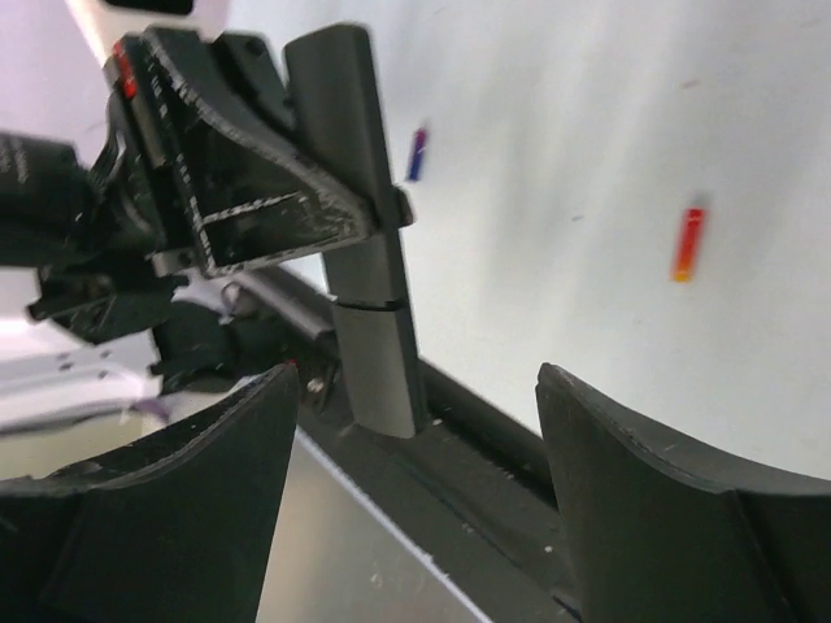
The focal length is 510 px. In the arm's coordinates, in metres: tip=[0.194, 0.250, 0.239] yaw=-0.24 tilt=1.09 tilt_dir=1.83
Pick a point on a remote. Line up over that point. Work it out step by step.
Remote: at (370, 305)
Going straight down, the gripper lands at: (663, 340)
Error right in the image ≈ -0.047 m
Error up in the image ≈ 0.020 m
Image right, in the arm's axes = (cos(yaw), sin(yaw)) = (cos(-0.24), sin(-0.24)) = (0.971, -0.238)
Image up, in the arm's axes = (-sin(yaw), cos(yaw)) = (0.238, 0.971)
Move = error right × image right + error up × image up = -0.047 × (0.971, -0.238) + 0.020 × (0.238, 0.971) = (-0.041, 0.031) m
New position = tip + move = (0.194, 0.250) + (-0.041, 0.031) = (0.153, 0.281) m
Distance to move = √((-0.041)² + 0.031²) = 0.051 m
Lined up before moving (within 0.02 m)? 0.051 ≥ 0.02, so no
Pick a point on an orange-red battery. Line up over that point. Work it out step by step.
Orange-red battery: at (687, 244)
Going straight down, the gripper lands at: (663, 340)
Error right in the image ≈ 0.017 m
Error up in the image ≈ 0.057 m
Image right, in the arm's axes = (cos(yaw), sin(yaw)) = (cos(-0.24), sin(-0.24)) = (0.971, -0.238)
Image up, in the arm's axes = (-sin(yaw), cos(yaw)) = (0.238, 0.971)
Move = error right × image right + error up × image up = 0.017 × (0.971, -0.238) + 0.057 × (0.238, 0.971) = (0.030, 0.051) m
New position = tip + move = (0.194, 0.250) + (0.030, 0.051) = (0.224, 0.301) m
Distance to move = √(0.030² + 0.051²) = 0.059 m
Lined up before moving (within 0.02 m)? 0.059 ≥ 0.02, so no
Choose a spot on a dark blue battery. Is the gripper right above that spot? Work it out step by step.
Dark blue battery: at (417, 153)
Going straight down, the gripper lands at: (663, 340)
Error right in the image ≈ -0.192 m
Error up in the image ≈ 0.153 m
Image right, in the arm's axes = (cos(yaw), sin(yaw)) = (cos(-0.24), sin(-0.24)) = (0.971, -0.238)
Image up, in the arm's axes = (-sin(yaw), cos(yaw)) = (0.238, 0.971)
Move = error right × image right + error up × image up = -0.192 × (0.971, -0.238) + 0.153 × (0.238, 0.971) = (-0.150, 0.194) m
New position = tip + move = (0.194, 0.250) + (-0.150, 0.194) = (0.044, 0.444) m
Distance to move = √((-0.150)² + 0.194²) = 0.245 m
Lined up (within 0.02 m)? 0.245 ≥ 0.02, so no
